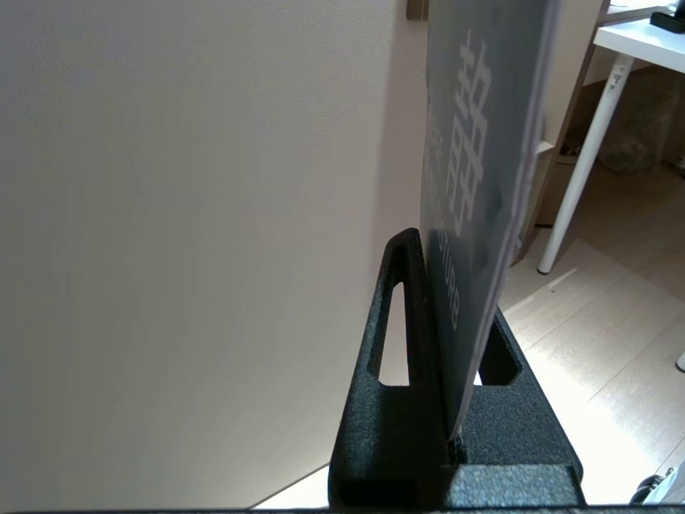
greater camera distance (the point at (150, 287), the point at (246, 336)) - The point at (246, 336)
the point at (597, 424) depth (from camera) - 41 inches
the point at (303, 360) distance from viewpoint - 28 inches
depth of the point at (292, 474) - 36 inches
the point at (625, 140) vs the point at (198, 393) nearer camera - The point at (198, 393)
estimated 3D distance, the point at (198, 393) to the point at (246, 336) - 4 inches
